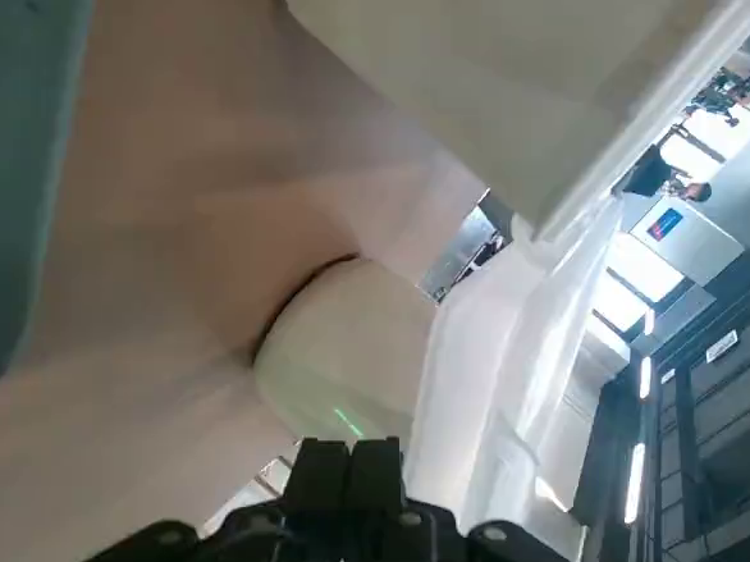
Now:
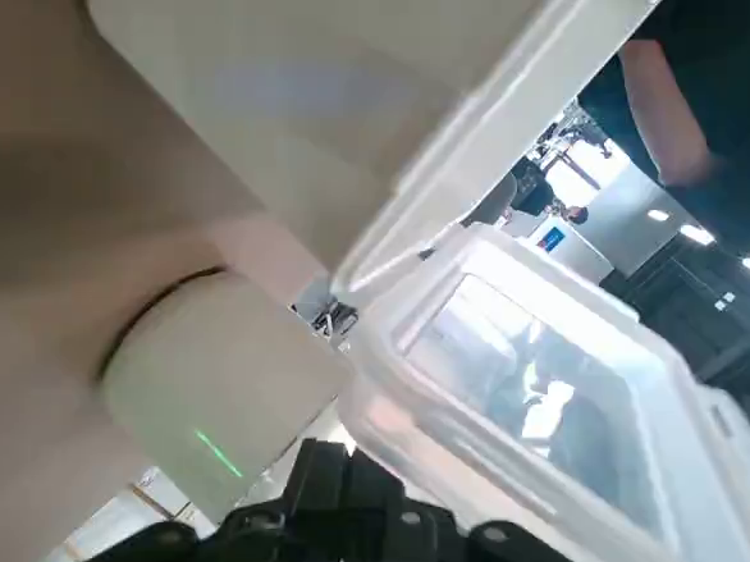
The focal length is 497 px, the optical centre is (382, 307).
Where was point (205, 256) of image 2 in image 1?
[341, 243]
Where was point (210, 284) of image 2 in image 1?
[347, 271]
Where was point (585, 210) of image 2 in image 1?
[707, 186]
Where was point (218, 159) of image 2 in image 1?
[363, 141]
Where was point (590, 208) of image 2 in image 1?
[713, 183]
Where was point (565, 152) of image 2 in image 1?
[681, 125]
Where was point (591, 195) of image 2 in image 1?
[715, 168]
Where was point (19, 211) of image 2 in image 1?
[205, 197]
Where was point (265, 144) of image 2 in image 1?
[468, 92]
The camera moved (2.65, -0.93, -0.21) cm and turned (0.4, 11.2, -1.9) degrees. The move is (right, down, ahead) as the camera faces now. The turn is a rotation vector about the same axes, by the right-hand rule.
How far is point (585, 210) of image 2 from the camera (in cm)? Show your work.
Match in image 1: (707, 186)
Lens distortion: small
Without the rotation = (707, 186) rotated by (-0.4, -11.2, 1.9) degrees = (586, 210)
Disparity in x = 586 - 585 = 1 px, too small to triangulate
Estimated depth: about 570.8 cm
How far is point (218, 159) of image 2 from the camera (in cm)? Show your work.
Match in image 1: (363, 141)
Lens distortion: small
Without the rotation = (363, 141) rotated by (-0.4, -11.2, 1.9) degrees = (270, 138)
Disparity in x = 270 - 218 = 52 px
Pixels from centre = 270 - 382 = -112 px
Depth = (focal length * move right - pixels from centre * move ahead) / disparity = (497 * 2.65 - (-112) * (-0.21)) / 52 = (1317.05 - 23.52) / 52 = 1293.53 / 52 = 24.9 cm
